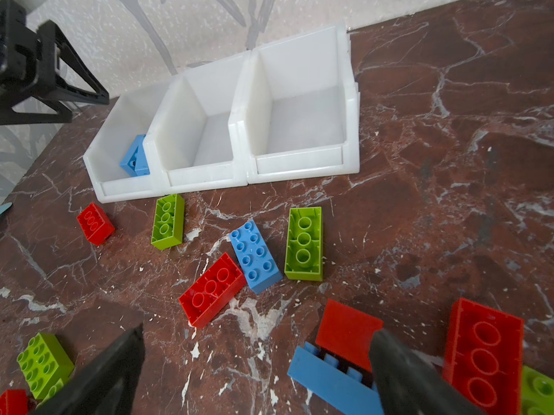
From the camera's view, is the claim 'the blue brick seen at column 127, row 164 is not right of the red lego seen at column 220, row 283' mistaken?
No.

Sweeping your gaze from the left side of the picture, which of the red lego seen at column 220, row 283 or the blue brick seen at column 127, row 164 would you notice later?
The red lego.

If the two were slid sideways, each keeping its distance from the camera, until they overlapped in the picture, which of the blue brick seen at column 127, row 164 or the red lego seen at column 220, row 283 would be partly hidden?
The blue brick.

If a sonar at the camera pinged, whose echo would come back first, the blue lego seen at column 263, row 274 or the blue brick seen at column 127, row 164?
The blue lego.

